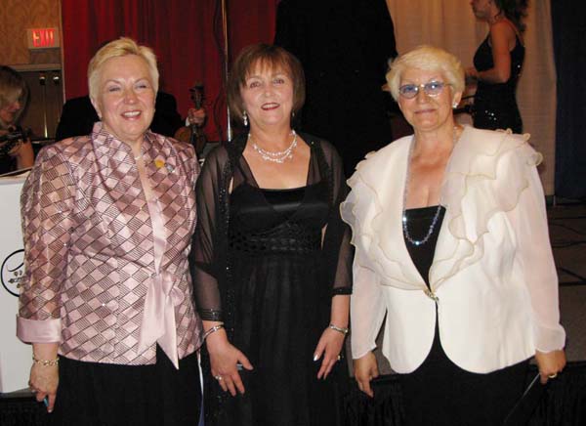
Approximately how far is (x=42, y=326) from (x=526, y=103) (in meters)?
7.10

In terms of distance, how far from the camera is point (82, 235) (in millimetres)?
1844

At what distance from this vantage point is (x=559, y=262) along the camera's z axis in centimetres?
478

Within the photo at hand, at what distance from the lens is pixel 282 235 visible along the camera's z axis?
205 centimetres

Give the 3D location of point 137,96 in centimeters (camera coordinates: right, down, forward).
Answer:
(-47, -35, 193)

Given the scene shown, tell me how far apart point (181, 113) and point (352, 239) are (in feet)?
16.7

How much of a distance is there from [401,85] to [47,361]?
133 cm

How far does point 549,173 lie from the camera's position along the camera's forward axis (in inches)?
307

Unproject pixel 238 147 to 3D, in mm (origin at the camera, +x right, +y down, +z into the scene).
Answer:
(-179, -218, 2119)

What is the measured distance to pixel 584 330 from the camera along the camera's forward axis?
3.27 metres

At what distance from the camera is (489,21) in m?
3.78

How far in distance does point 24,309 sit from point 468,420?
4.37 feet

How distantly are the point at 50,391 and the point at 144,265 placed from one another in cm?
46

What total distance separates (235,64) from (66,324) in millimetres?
977

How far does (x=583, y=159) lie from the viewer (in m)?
7.59

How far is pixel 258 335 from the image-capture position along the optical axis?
6.84 ft

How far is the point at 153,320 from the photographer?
6.13ft

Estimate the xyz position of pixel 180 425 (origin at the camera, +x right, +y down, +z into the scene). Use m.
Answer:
(-0.35, 0.66, 1.99)
